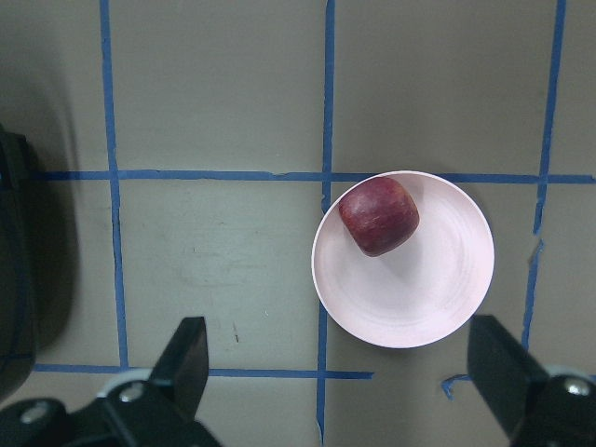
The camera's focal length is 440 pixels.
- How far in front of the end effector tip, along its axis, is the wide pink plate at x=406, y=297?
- 32.6cm
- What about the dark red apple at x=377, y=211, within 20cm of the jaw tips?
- No
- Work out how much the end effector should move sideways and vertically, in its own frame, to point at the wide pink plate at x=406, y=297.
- 9.7cm right, then 11.7cm down
